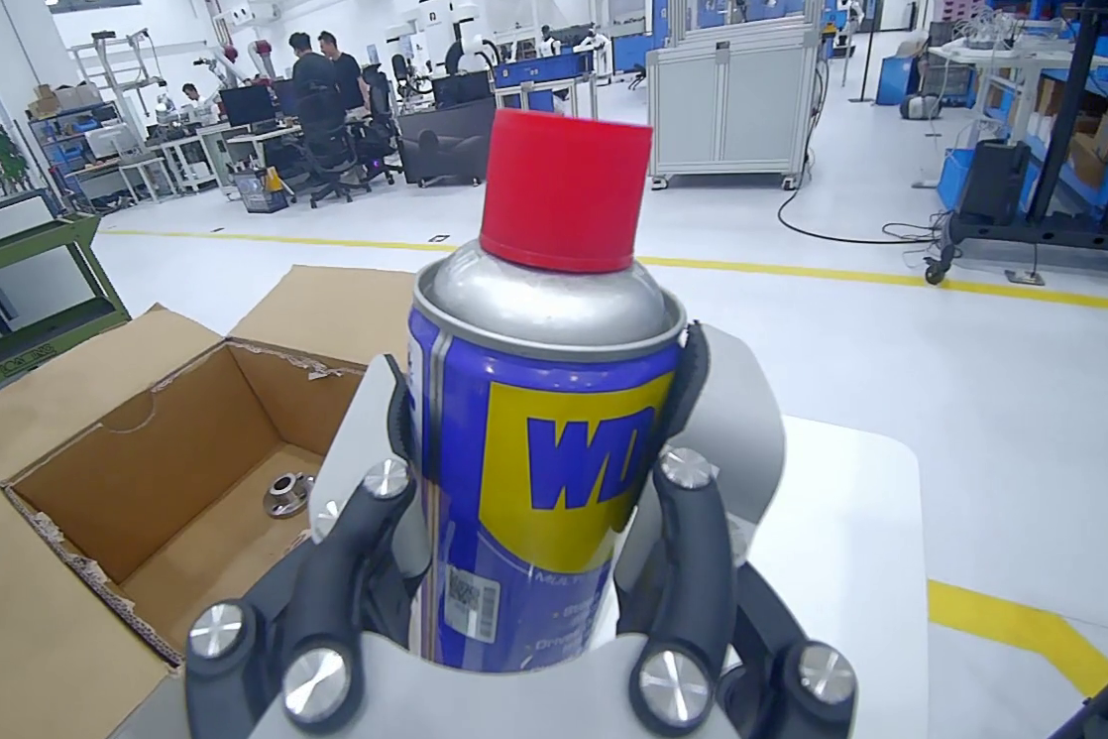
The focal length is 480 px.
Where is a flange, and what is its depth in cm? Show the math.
Pixel: (286, 494)
Edges: (278, 518), (295, 473)
Size in the image = √((295 − 278)² + (518 − 473)²) = 48 px
Physical size ≈ 4.8 cm
Depth = focal length × physical size / size in the image = 480 × 4.8 / 48 = 48.0 cm
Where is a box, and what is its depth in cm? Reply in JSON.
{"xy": [48, 629], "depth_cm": 24.7}
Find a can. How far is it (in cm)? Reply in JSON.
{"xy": [549, 303], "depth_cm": 8.8}
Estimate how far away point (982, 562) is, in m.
0.890
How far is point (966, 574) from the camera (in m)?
0.879
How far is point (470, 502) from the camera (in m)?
0.101
